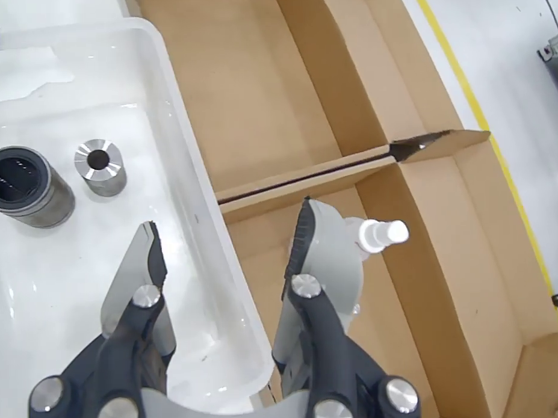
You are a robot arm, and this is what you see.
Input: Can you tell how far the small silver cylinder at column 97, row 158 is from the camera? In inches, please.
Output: ~9.7 inches
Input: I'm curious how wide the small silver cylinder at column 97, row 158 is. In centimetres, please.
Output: ~3.5 centimetres
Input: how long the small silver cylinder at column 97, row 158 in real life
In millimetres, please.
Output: ~53 millimetres
